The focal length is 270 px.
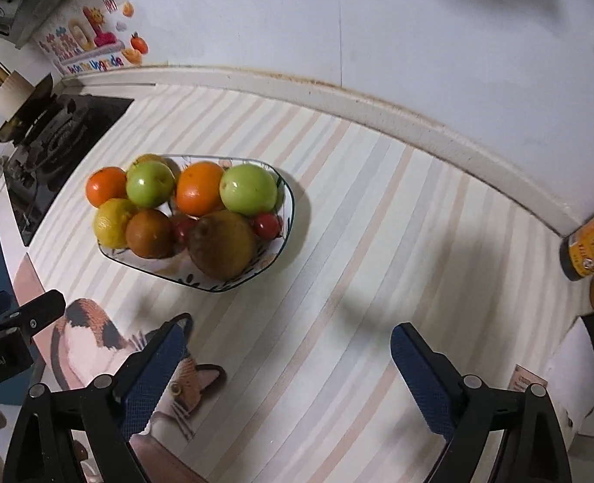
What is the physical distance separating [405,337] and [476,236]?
242mm

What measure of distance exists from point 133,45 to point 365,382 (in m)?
0.73

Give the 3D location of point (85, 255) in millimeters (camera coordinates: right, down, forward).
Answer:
(-321, 18, 314)

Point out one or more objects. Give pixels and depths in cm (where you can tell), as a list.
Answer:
- brown pear (222,244): 22.7 cm
- glass plate (279,249)

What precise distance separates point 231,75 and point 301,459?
1.757ft

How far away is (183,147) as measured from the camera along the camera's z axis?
1.212ft

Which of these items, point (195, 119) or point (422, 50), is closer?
point (422, 50)

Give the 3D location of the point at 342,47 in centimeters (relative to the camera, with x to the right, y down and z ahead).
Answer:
(5.8, -23.7, 26.1)

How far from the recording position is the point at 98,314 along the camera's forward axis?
0.28 meters

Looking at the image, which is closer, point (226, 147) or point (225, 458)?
point (225, 458)

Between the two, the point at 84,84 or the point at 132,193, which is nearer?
the point at 132,193

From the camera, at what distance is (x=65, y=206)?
14.37 inches

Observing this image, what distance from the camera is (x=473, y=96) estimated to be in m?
0.22

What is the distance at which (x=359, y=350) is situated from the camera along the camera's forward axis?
23.8 cm

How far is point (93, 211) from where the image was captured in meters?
0.34

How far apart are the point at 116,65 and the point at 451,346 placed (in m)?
0.90

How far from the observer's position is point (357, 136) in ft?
1.12

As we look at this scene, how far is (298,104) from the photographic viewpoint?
0.38 m
